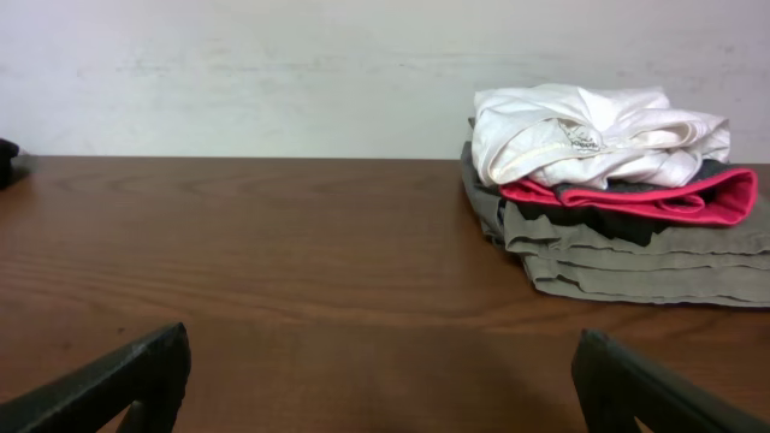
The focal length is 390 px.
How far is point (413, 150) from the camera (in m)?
0.613
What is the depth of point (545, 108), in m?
0.403
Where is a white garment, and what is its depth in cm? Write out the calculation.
Position in the image: (560, 134)
Endpoints: (474, 133), (728, 141)
Size in pixels = sqrt((728 - 474)**2 + (141 - 133)**2) = 254 px
Real size ~ 23.4 cm
Depth = focal length * real size / size in pixels = 390 * 23.4 / 254 = 35.9 cm
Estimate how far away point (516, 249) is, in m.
0.340
